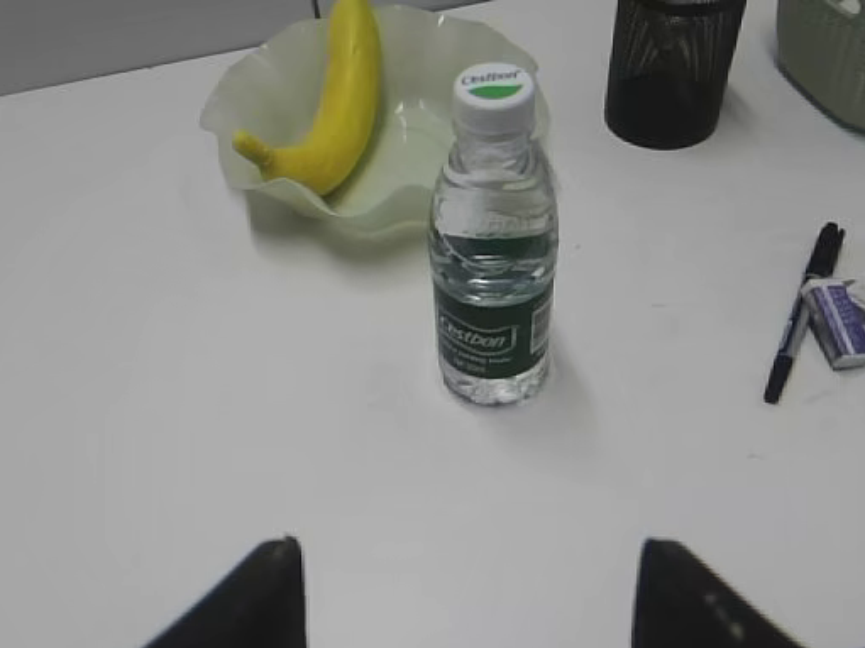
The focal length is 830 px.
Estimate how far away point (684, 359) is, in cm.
44.4
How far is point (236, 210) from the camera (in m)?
0.537
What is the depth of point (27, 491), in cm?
41.1
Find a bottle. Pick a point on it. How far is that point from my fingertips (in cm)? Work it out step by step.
Where the fingertips would meet: pixel (468, 620), depth ≈ 12.0 cm
Bottle: pixel (491, 237), depth ≈ 34.6 cm
Forward = object depth − fingertip depth = 34.6 − 12.0 = 22.6 cm
Right of the fingertips ≈ 1.5 cm
Down from the fingertips ≈ -9.2 cm
Total distance = √(forward² + right² + down²) = √(22.6² + 1.5² + (-9.2)²) = 24.4 cm
